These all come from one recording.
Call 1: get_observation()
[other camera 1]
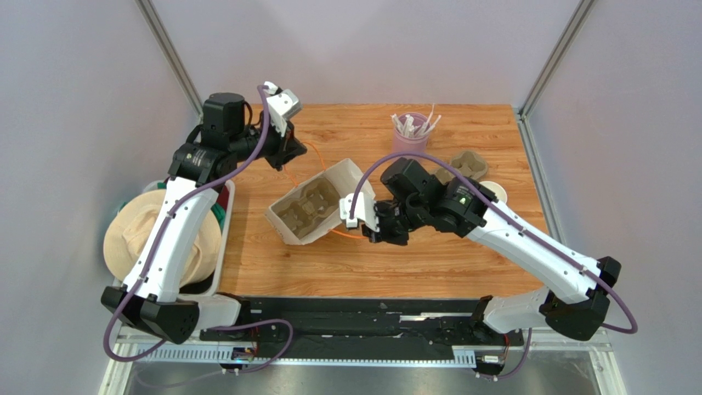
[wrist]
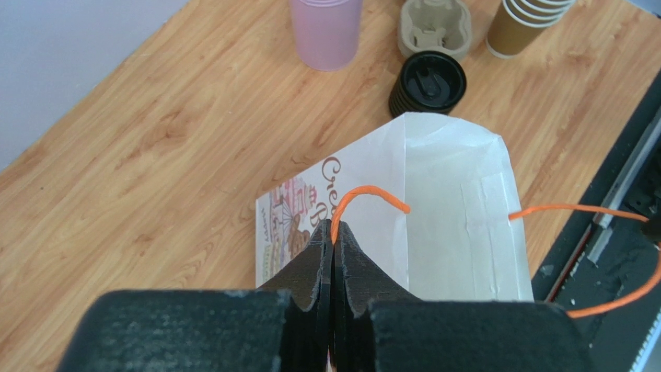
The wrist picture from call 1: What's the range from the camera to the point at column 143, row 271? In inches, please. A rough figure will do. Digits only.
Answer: 18
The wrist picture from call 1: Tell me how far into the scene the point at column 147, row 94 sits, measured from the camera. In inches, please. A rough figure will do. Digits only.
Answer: 21
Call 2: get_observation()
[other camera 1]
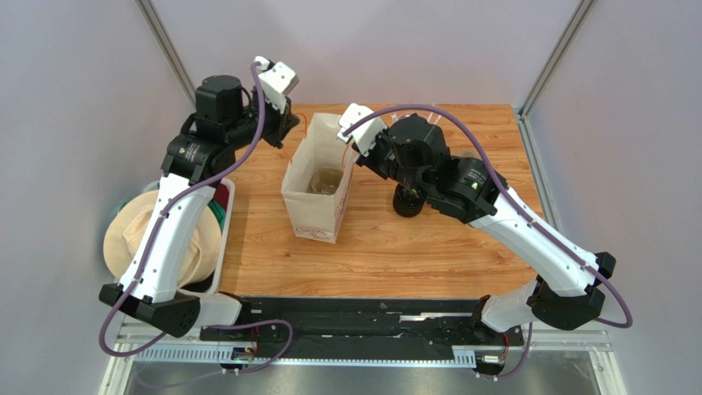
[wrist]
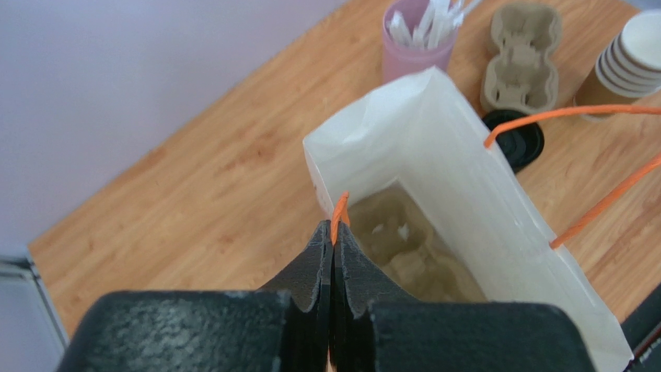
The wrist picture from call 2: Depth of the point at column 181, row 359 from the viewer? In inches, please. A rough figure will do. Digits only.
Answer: 1
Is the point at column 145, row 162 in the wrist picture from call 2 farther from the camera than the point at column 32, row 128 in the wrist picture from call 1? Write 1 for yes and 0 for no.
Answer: 1
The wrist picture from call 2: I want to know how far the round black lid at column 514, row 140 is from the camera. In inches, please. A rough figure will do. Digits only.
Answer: 19
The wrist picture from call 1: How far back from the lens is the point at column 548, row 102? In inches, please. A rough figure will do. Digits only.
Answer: 21
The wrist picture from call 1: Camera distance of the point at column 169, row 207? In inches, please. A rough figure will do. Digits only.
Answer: 19
